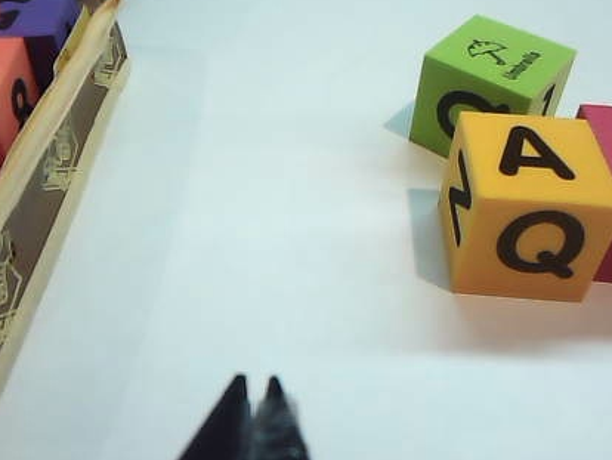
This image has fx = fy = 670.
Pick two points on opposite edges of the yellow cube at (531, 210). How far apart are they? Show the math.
Physical span ≈ 6.8 cm
Opposite edges: (525, 296), (538, 117)
Span in the image = sqrt((538 - 525)^2 + (296 - 117)^2) = 179 px
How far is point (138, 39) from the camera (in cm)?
39.0
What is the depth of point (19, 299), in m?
0.236
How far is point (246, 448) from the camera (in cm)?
8.9
